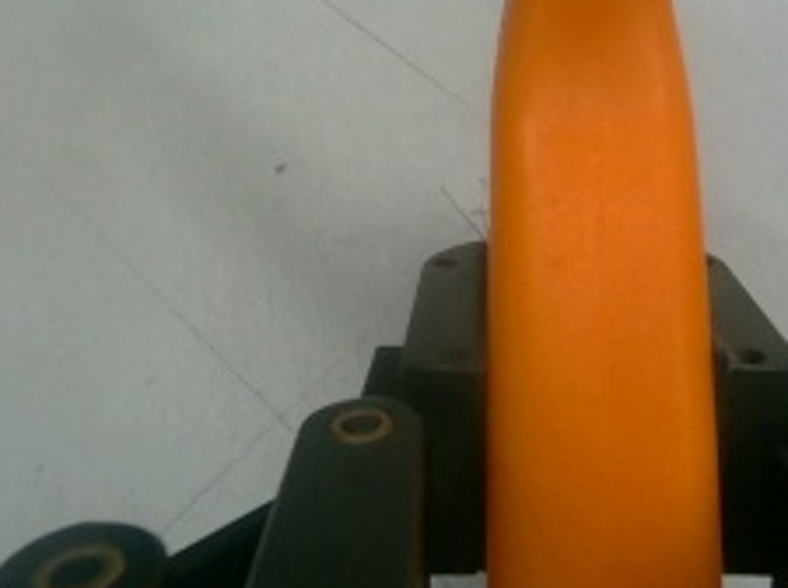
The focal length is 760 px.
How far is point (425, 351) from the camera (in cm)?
8.1
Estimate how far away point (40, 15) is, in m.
0.225
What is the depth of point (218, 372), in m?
0.182
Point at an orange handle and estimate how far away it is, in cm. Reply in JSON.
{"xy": [607, 558], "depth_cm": 6.9}
